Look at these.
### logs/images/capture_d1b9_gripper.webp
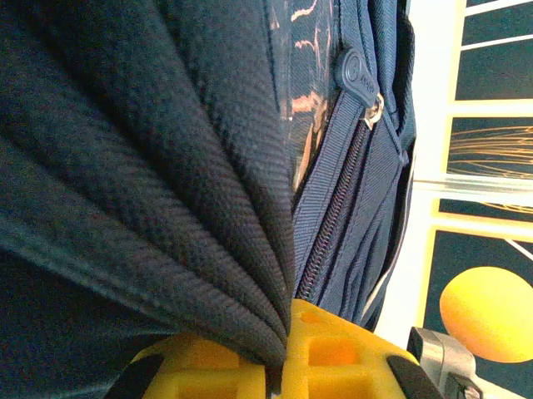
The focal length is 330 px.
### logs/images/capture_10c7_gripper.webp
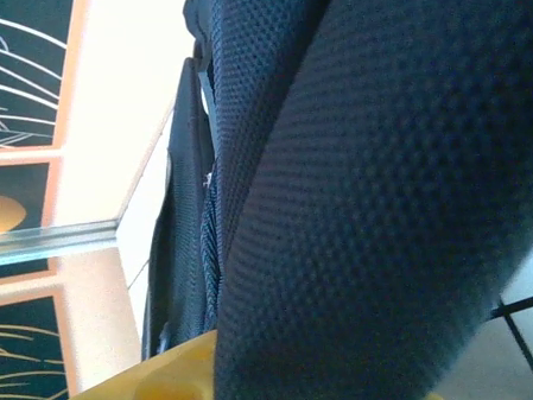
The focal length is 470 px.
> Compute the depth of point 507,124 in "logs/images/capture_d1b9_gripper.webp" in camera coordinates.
538 millimeters
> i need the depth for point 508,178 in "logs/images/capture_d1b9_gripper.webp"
677 millimeters
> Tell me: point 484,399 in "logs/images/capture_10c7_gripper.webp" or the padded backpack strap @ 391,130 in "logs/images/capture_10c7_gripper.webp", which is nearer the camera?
the padded backpack strap @ 391,130 in "logs/images/capture_10c7_gripper.webp"
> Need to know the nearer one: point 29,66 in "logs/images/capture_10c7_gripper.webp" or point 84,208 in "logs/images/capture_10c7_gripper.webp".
point 29,66 in "logs/images/capture_10c7_gripper.webp"
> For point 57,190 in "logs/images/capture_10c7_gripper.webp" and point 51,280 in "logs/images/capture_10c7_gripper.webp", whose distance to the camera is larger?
point 51,280 in "logs/images/capture_10c7_gripper.webp"
